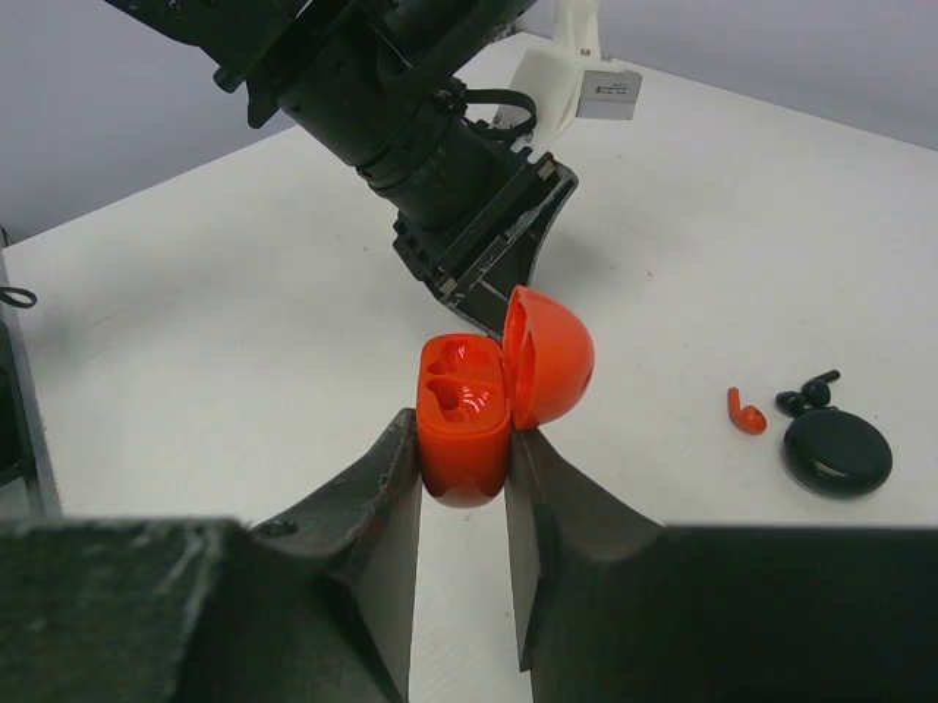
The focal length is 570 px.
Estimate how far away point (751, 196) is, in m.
0.472
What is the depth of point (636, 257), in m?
0.438
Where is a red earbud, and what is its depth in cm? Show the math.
Position in the image: (748, 418)
Edge pixels: (727, 398), (760, 431)
Span in pixels = √((760 − 727)² + (431 − 398)²) = 47 px
Physical span ≈ 2.6 cm
Depth = focal length × physical span ÷ span in pixels = 570 × 2.6 ÷ 47 = 31.5 cm
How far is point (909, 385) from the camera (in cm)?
32.7
